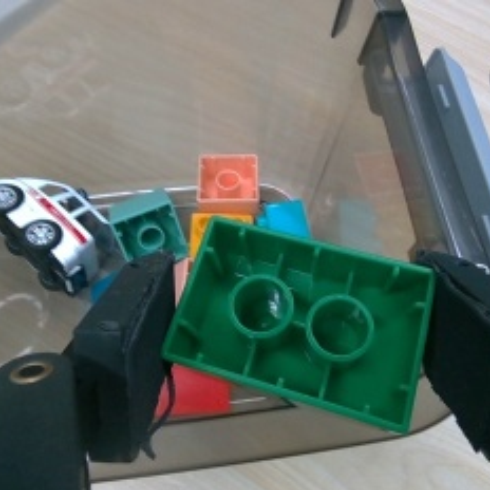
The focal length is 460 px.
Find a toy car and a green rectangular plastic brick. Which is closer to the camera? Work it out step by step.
Toy car: at (51, 227), depth ≈ 20.9 cm
Green rectangular plastic brick: at (332, 324), depth ≈ 8.8 cm
Comparison: 8.8 < 20.9
Closer to the camera: green rectangular plastic brick
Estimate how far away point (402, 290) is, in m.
0.09
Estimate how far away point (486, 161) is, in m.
0.15
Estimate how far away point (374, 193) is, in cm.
16.5
